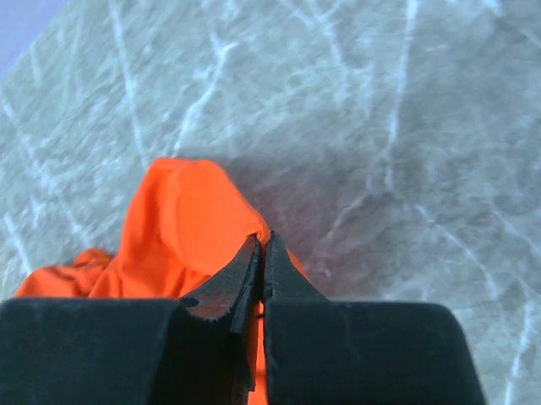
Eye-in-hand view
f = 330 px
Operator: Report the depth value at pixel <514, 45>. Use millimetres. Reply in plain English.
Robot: Pixel <514, 45> lies at roughly 228 mm from the camera.
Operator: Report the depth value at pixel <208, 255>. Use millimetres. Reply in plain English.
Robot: Pixel <208, 255> lies at roughly 297 mm from the camera.
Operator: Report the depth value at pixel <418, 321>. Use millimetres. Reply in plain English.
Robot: Pixel <418, 321> lies at roughly 32 mm from the camera.
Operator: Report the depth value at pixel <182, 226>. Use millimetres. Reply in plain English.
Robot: Pixel <182, 226> lies at roughly 314 mm from the camera.
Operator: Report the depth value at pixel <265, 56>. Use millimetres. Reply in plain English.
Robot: Pixel <265, 56> lies at roughly 301 mm from the camera.
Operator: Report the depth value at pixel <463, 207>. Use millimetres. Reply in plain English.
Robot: Pixel <463, 207> lies at roughly 241 mm from the camera.
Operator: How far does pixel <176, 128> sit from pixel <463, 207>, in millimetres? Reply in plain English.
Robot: Measured in 3D, the distance from pixel <463, 207> to pixel <176, 128> is 272 mm.
